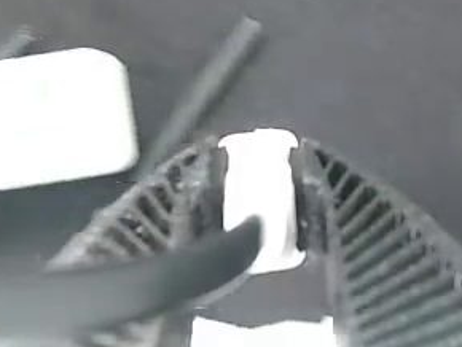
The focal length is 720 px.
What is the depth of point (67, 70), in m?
0.176
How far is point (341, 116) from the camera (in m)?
0.202
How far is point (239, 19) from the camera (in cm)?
20.9
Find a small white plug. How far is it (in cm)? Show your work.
Pixel: (263, 212)
Opposite edges: (223, 204), (295, 199)
Apparent span = √((295 − 223)² + (204 − 199)²) = 72 px
Physical span ≈ 1.2 cm
Depth = focal length × physical span / apparent span = 720 × 1.2 / 72 = 12.0 cm
